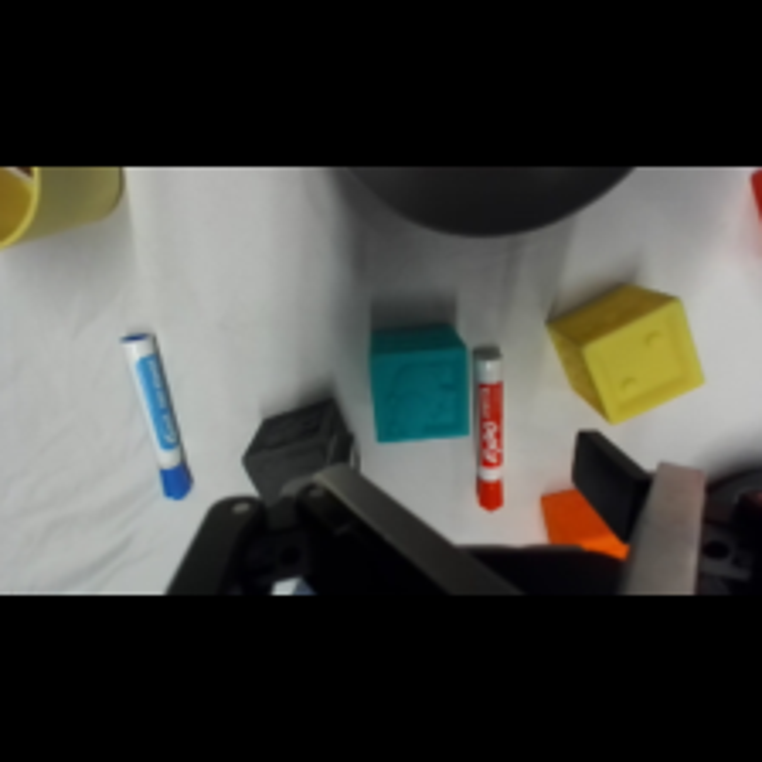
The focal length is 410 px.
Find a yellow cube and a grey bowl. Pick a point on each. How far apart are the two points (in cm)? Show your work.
Yellow cube: pixel (627, 352), depth ~ 23.3 cm
Grey bowl: pixel (484, 195), depth ~ 22.2 cm
Offset across the image ~ 11.8 cm
Depth offset = 23.3 - 22.2 = 1.1 cm
Distance = sqrt(offset across the image**2 + depth offset**2) = sqrt(11.8**2 + 1.1**2) = 11.9 cm
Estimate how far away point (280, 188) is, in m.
0.24
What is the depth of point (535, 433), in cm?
30.8
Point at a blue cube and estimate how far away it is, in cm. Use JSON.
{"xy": [420, 382], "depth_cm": 23.8}
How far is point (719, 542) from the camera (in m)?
0.10
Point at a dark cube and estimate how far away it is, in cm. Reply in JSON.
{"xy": [301, 447], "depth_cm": 24.9}
